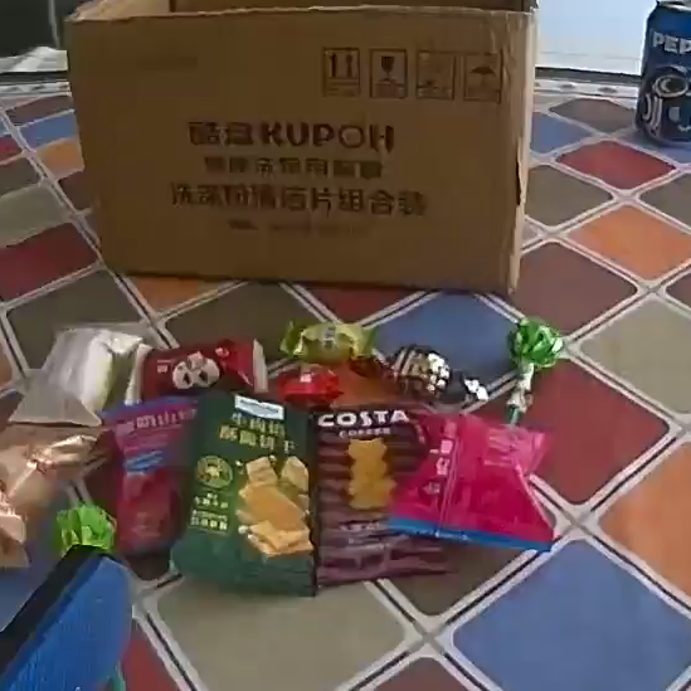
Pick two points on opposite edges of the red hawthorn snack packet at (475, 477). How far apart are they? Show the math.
Actual size ≈ 4.5 cm
Endpoints: (469, 543), (482, 416)
Size in the image = √((482 − 469)² + (543 − 416)²) = 128 px
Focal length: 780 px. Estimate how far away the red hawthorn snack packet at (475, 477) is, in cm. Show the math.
Distance from the camera = focal length × actual size ÷ size in the image = 780 × 4.5 ÷ 128 = 27.4 cm
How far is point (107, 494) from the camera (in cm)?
28.5
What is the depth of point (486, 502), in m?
0.26
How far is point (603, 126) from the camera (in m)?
0.60
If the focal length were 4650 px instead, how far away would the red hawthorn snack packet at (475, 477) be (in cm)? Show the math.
Distance from the camera = focal length × actual size ÷ size in the image = 4650 × 4.5 ÷ 128 = 163.5 cm
